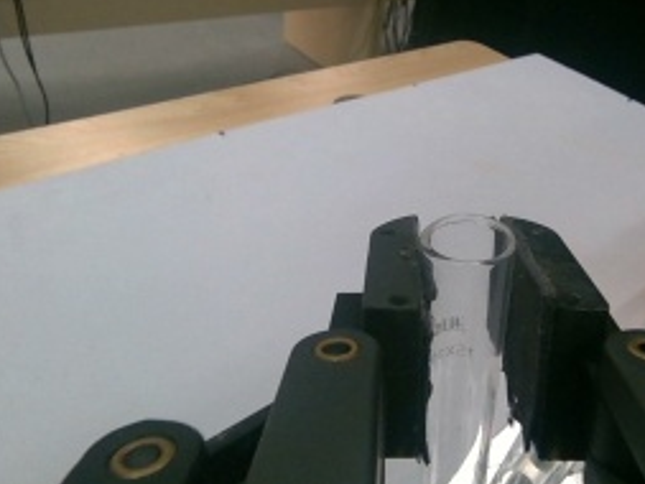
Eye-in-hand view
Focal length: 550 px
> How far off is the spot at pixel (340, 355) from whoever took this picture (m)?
0.071 m
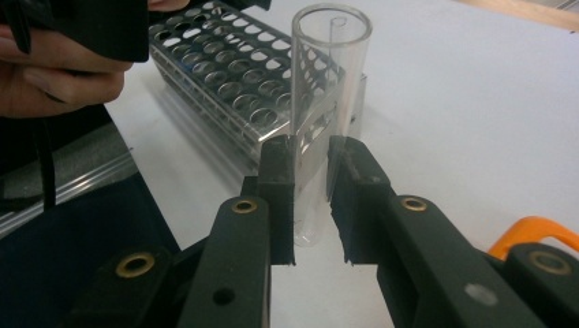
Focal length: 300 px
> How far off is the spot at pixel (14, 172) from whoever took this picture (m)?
1.206 m
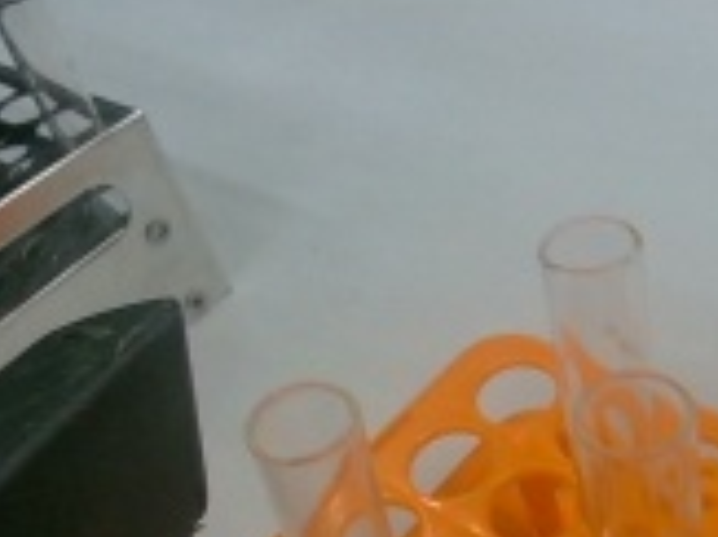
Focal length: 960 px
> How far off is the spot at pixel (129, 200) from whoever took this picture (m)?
0.312 m
